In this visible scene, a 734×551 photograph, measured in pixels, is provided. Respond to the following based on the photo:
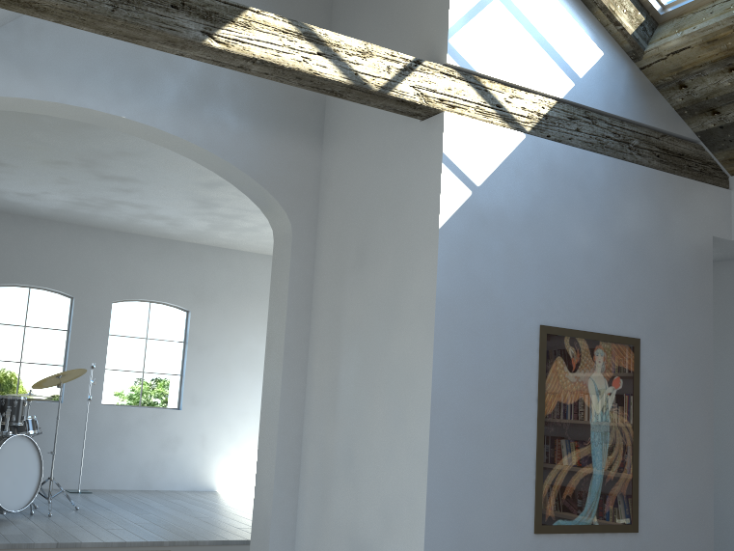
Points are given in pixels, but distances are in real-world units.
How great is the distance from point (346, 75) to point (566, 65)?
143 cm

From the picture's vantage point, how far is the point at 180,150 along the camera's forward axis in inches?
200

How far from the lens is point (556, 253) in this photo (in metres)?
4.60

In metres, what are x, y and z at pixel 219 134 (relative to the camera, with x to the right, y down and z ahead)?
(-0.87, -0.83, 5.02)

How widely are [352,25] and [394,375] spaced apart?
225cm

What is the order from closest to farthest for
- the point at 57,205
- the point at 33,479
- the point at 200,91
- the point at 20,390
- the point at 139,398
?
the point at 200,91 → the point at 33,479 → the point at 57,205 → the point at 20,390 → the point at 139,398

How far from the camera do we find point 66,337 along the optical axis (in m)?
9.50

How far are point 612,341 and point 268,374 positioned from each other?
202cm

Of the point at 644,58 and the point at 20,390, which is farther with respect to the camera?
the point at 20,390

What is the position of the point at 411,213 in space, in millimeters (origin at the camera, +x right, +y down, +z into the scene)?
(227, -318, 4428)

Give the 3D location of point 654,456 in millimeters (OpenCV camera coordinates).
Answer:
(1590, 1005, 4835)

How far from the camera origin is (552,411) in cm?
446

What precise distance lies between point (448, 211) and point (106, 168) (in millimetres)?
3907

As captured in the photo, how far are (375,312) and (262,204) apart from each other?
3.91 feet

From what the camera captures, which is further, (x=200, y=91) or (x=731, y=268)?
(x=731, y=268)

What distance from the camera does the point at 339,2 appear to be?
5.45m

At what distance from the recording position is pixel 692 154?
530 cm

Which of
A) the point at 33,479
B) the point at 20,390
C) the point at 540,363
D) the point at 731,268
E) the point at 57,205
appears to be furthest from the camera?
the point at 20,390

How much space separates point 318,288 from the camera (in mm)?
5182

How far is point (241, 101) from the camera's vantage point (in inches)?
201

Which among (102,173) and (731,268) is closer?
(731,268)

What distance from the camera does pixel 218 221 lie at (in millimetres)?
8979

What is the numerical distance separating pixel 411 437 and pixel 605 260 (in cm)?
153
